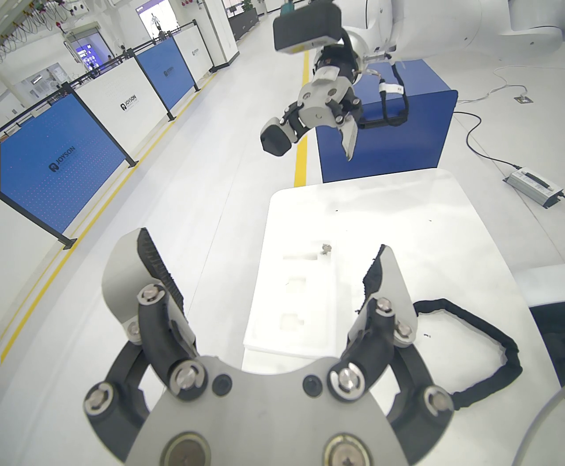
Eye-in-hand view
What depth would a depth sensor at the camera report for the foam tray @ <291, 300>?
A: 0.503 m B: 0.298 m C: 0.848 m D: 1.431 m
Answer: A: 0.503 m
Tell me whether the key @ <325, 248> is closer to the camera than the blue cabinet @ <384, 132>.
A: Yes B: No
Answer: A: Yes
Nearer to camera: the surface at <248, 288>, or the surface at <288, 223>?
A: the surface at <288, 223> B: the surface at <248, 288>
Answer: A: the surface at <288, 223>
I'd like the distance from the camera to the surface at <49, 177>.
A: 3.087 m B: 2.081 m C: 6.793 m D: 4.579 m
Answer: B: 2.081 m
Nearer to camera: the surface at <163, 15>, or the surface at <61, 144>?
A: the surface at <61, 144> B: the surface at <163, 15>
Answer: A: the surface at <61, 144>
